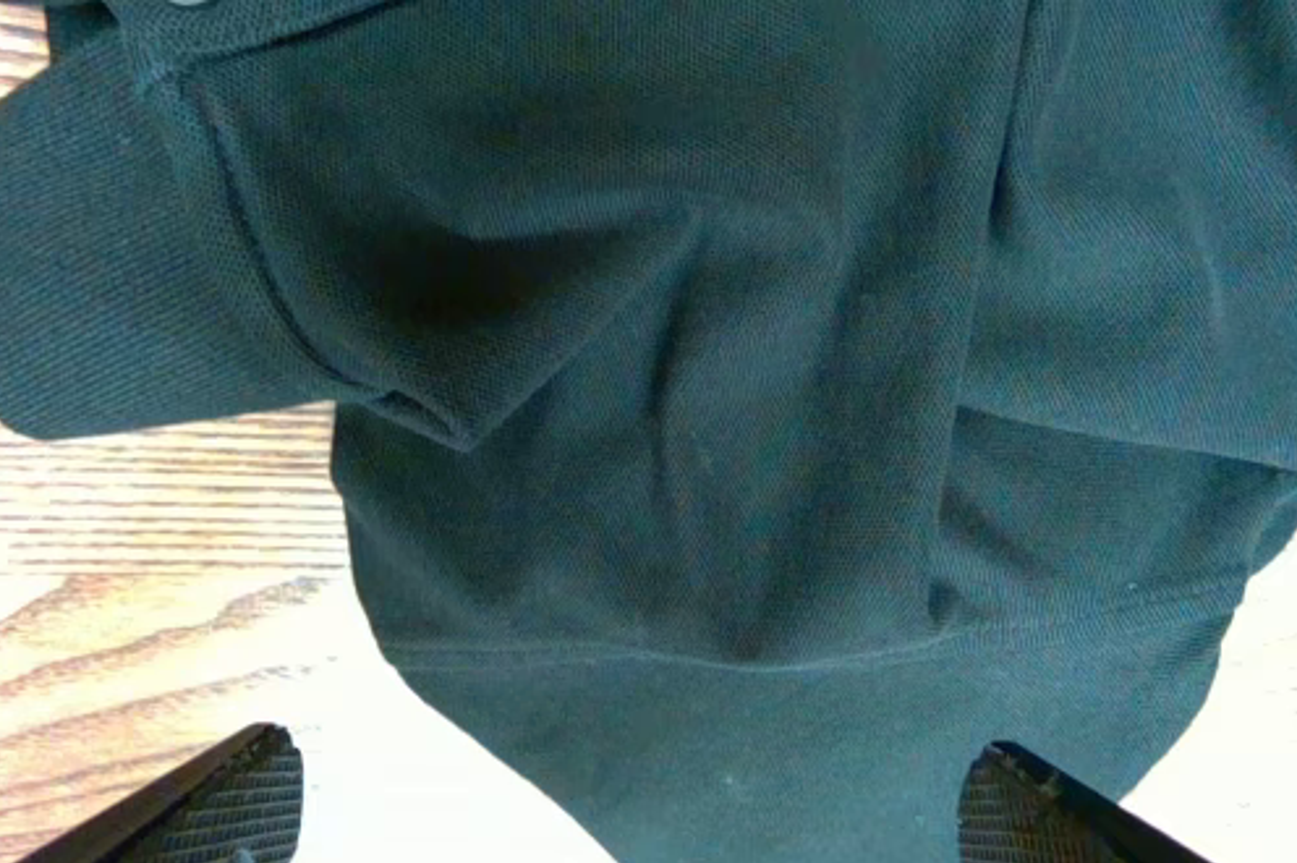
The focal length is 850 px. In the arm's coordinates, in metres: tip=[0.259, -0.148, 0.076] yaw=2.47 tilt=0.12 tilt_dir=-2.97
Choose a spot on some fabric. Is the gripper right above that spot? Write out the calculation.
Fabric: pixel (859, 328)
Spot straight below the gripper: (606, 529)
Error right in the picture ≈ 0.043 m
Error up in the picture ≈ 0.037 m
Picture right, in the arm's axes = (cos(yaw), sin(yaw)) = (cos(2.47), sin(2.47)) = (-0.783, 0.622)
Picture up, in the arm's axes = (-sin(yaw), cos(yaw)) = (-0.622, -0.783)
Move = error right · picture right + error up · picture up = 0.043 · (-0.783, 0.622) + 0.037 · (-0.622, -0.783) = (-0.057, -0.002) m
Goal = tip + move = (0.259, -0.148) + (-0.057, -0.002) = (0.202, -0.150) m
Length of the move = √((-0.057)² + (-0.002)²) = 0.057 m
Lined up (within 0.02 m)? 0.057 ≥ 0.02, so no
